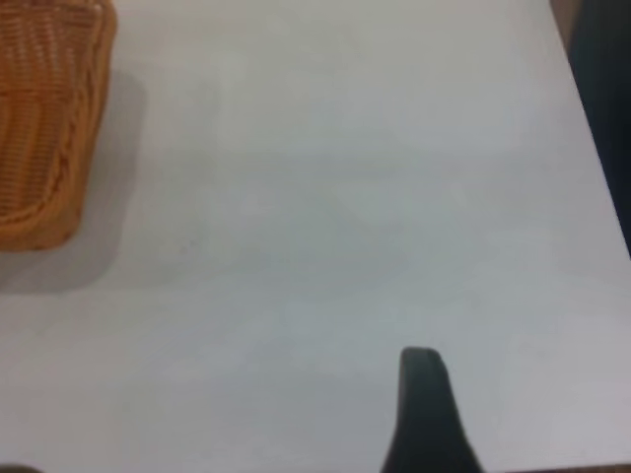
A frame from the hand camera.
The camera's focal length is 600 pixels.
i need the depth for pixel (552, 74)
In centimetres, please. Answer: About 54.9 cm.
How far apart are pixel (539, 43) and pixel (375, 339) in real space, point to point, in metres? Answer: About 0.332 m.
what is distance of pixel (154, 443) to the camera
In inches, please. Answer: About 15.4 in.
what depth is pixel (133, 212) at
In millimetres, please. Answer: About 462 mm.
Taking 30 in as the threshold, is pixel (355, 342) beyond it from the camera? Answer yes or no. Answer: No.
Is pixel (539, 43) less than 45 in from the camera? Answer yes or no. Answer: Yes.
